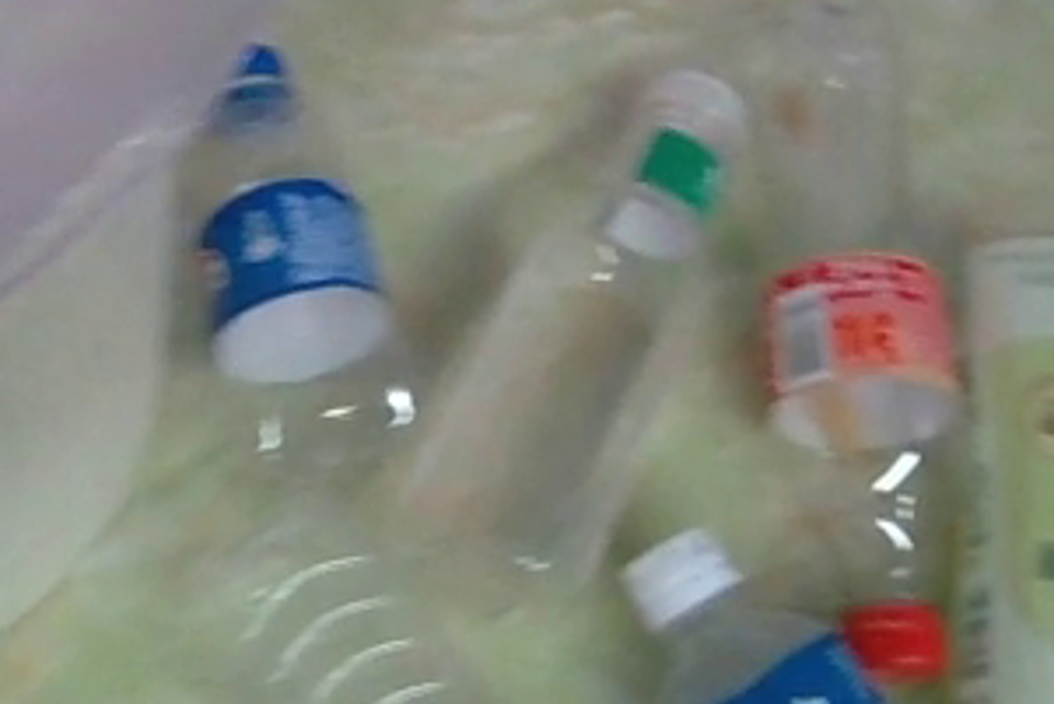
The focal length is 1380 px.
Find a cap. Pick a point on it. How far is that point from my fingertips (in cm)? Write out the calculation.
Where the fingertips would meet: at (481, 607), depth ≈ 9.5 cm
Cap: at (688, 572), depth ≈ 40.2 cm
Ahead = object depth − fingertip depth = 40.2 − 9.5 = 30.7 cm
Right of the fingertips ≈ 6.4 cm
Down from the fingertips ≈ 8.6 cm
Distance = √(ahead² + right² + down²) = √(30.7² + 6.4² + 8.6²) = 32.5 cm
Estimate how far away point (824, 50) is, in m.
0.57
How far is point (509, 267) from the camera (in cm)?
50.1
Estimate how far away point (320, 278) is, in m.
0.42
